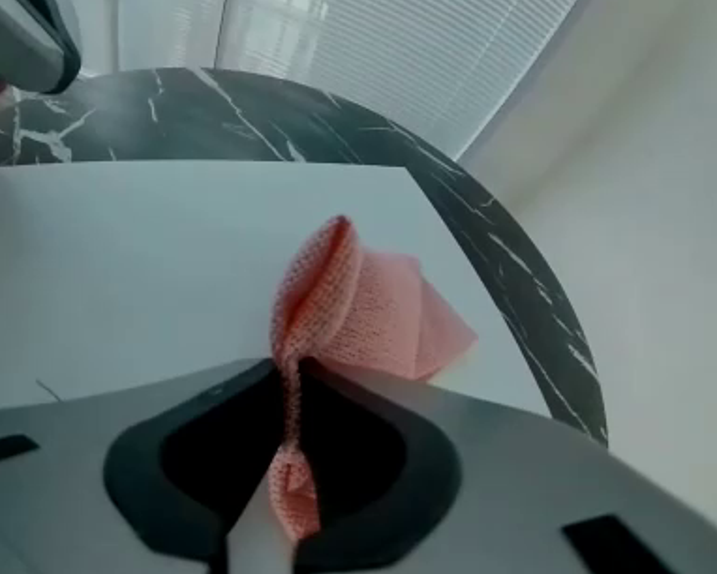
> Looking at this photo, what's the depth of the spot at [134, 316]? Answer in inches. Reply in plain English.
Looks like 3.8 in.
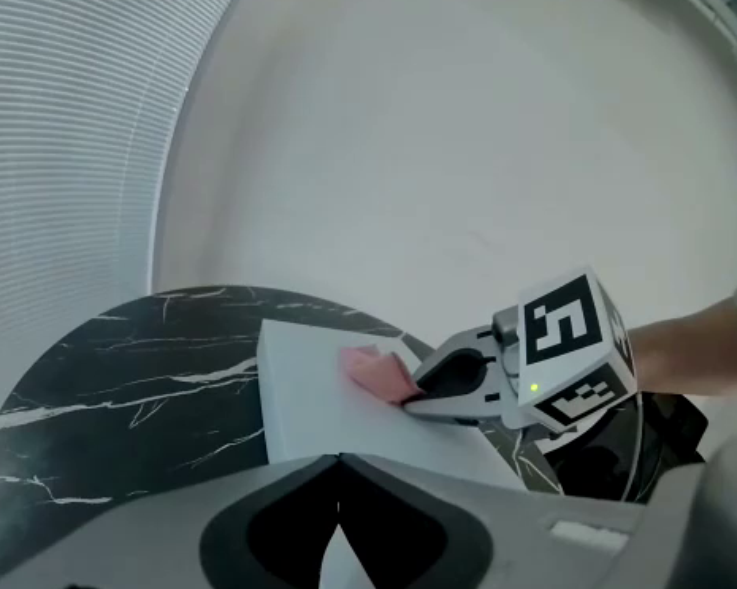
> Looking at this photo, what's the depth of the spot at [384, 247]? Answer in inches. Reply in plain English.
Looks like 35.4 in.
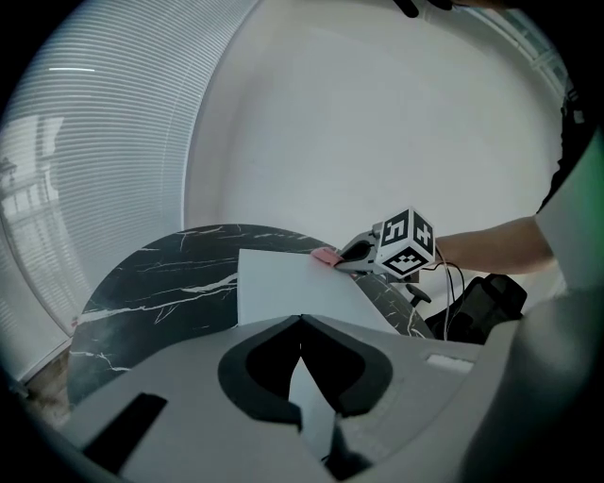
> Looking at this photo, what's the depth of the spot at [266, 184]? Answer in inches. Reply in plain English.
Looks like 35.8 in.
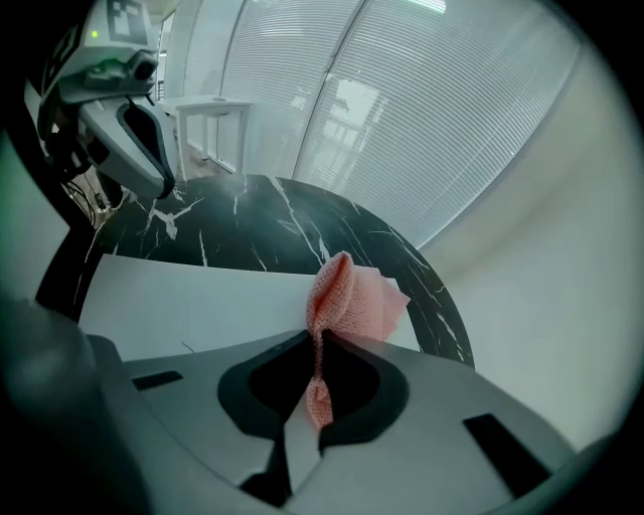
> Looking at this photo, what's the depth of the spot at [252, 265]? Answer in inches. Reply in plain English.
Looks like 7.3 in.
